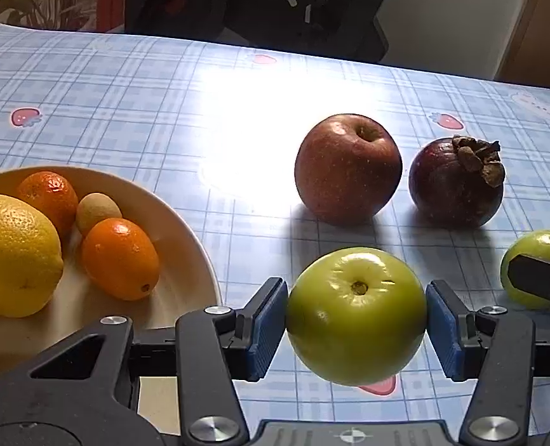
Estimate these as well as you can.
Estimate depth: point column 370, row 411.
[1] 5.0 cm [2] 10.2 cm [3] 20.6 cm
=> [3] 20.6 cm
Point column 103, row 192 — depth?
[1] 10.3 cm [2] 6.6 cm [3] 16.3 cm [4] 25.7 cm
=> [4] 25.7 cm
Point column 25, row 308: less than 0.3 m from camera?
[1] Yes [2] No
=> [1] Yes
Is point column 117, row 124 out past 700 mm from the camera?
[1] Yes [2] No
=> [2] No
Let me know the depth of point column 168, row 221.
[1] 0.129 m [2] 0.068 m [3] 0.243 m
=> [3] 0.243 m
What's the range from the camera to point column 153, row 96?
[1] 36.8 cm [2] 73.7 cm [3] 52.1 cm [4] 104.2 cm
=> [1] 36.8 cm
